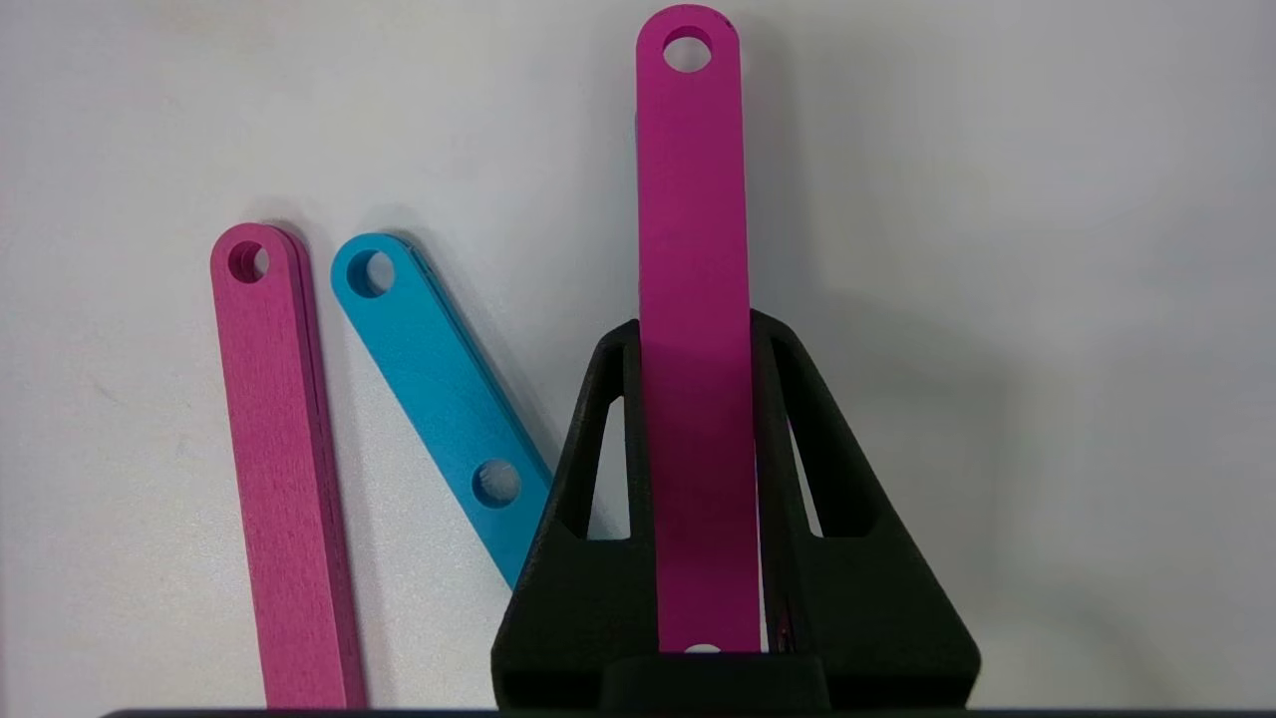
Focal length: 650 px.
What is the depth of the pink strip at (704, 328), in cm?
11.9
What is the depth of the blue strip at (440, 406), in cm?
13.8
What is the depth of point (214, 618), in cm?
14.4
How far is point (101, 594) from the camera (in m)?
0.146
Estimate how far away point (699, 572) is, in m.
0.119
